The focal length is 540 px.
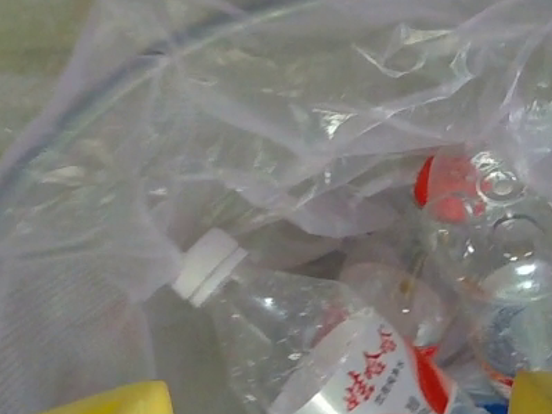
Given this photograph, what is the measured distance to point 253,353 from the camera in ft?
0.72

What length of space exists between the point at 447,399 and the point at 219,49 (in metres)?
0.16

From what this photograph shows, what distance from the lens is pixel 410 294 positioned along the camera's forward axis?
0.26 meters

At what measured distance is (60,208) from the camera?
149mm

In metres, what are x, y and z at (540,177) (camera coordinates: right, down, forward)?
(0.069, -0.008, 0.134)

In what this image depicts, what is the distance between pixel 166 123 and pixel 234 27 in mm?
32

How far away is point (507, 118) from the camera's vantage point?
0.413ft

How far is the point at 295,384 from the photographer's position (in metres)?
0.21

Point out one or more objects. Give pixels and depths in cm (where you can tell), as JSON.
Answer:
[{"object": "red-capped clear bottle", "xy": [500, 247]}, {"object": "red-and-white label", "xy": [347, 392], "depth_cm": 19.9}]

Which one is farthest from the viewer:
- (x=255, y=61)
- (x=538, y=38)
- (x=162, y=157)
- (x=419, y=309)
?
(x=419, y=309)

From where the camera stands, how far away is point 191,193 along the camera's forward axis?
0.18 metres

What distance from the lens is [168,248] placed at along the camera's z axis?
0.20m

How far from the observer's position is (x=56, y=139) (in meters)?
0.14

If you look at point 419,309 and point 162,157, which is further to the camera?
point 419,309

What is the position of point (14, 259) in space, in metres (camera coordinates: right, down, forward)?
(-0.068, 0.014, 0.148)

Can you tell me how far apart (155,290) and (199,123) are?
0.09 m

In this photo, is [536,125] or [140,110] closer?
[536,125]

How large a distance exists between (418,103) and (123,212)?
91 millimetres
